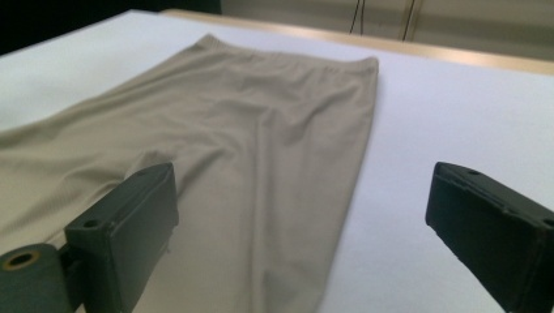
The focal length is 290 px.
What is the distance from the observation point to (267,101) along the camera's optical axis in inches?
12.06

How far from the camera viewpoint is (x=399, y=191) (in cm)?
21.2

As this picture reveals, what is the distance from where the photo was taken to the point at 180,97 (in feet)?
1.046

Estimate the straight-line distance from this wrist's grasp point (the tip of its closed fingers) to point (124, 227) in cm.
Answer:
6.6

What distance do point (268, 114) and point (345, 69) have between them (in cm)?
13.6

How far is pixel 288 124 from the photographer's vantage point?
26.5 centimetres

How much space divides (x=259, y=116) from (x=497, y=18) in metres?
1.427

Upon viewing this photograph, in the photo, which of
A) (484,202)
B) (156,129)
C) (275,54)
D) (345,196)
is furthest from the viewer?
(275,54)

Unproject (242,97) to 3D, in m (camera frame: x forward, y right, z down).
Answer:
(0.313, -0.038, -0.065)

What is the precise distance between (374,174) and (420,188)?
34mm

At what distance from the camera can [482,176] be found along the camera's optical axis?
8.2cm

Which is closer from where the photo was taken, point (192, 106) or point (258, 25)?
point (192, 106)

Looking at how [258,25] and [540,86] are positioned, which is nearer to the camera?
[540,86]

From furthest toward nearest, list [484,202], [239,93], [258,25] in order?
[258,25] > [239,93] > [484,202]

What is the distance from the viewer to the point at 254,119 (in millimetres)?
283

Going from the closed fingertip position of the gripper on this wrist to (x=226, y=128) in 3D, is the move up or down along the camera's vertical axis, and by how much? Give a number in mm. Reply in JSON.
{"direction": "up", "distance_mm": 33}

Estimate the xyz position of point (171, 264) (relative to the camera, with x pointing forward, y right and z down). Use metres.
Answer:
(0.179, -0.066, 0.068)

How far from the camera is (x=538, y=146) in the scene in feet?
0.789

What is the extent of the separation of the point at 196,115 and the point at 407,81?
24.3 centimetres

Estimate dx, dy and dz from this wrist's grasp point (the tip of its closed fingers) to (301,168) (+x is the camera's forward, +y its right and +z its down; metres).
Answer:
(0.122, 0.011, 0.004)

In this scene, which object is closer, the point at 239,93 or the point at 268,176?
the point at 268,176

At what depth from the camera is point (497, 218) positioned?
0.068 m

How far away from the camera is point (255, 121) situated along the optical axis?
279 millimetres

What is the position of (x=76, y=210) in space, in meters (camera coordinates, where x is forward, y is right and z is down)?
(0.211, -0.150, 0.041)

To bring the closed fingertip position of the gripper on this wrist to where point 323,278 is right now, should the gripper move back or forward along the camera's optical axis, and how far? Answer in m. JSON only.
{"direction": "forward", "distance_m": 0.055}

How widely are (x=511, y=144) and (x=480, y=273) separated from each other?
0.231 m
